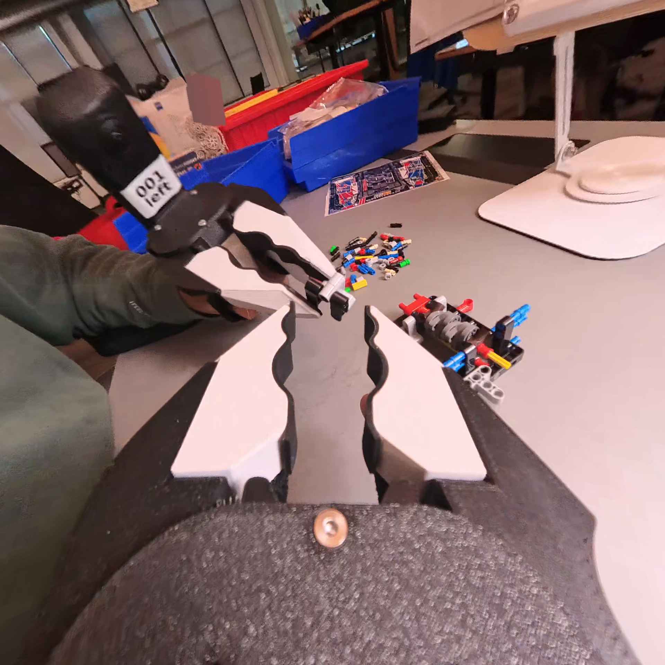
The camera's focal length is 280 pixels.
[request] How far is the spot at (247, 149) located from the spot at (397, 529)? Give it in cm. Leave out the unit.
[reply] 71.8
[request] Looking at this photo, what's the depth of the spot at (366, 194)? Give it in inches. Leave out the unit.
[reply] 19.0
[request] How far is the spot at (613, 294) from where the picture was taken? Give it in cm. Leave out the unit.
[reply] 21.1
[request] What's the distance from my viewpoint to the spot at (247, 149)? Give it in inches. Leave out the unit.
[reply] 23.4
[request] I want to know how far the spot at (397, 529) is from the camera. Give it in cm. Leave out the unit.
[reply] 4.9
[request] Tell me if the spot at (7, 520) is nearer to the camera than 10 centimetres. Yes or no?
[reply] No.
